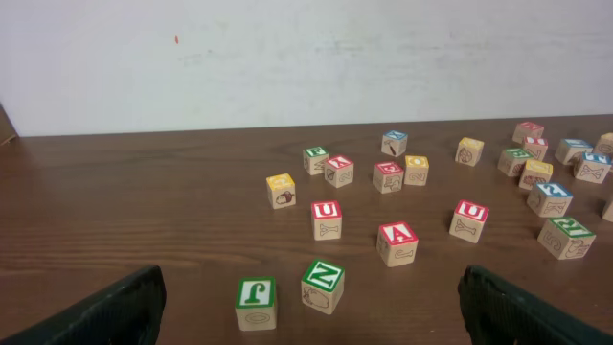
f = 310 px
> From which side should air be blown at the green-printed cube near <567, 239> to move it away from the photo's middle, right or left?
Left.
> In the camera's view, shifting the gripper which way, left or right, would narrow the sideways gap to the green-printed cube near <567, 239>?
Right.
